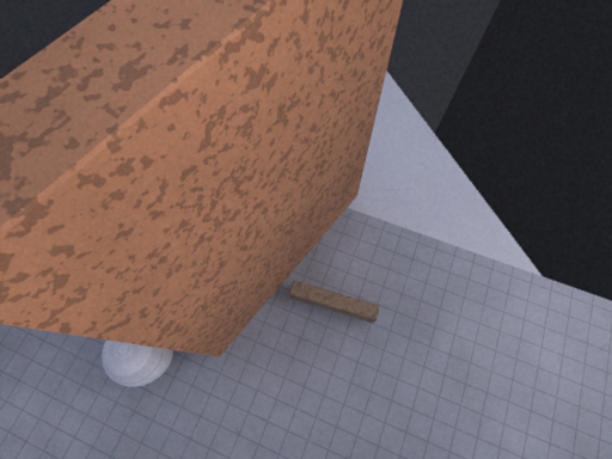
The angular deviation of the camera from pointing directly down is 21 deg.
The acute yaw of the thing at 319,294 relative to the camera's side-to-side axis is 17 deg.
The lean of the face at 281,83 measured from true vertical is 0 deg.
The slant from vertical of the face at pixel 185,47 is 90 deg.
